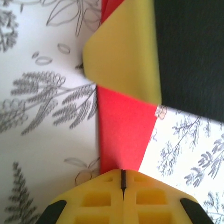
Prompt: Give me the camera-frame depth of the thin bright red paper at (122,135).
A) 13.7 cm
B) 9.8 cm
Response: B) 9.8 cm

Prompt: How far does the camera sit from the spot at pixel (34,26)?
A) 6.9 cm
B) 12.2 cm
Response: A) 6.9 cm

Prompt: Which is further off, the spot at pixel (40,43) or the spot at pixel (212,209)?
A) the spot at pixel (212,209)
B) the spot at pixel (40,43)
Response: A) the spot at pixel (212,209)

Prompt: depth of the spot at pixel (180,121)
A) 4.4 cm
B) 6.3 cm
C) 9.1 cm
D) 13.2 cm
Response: D) 13.2 cm

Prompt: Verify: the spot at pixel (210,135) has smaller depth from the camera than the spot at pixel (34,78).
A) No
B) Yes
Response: A) No

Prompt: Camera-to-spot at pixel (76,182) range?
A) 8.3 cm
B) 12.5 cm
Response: A) 8.3 cm

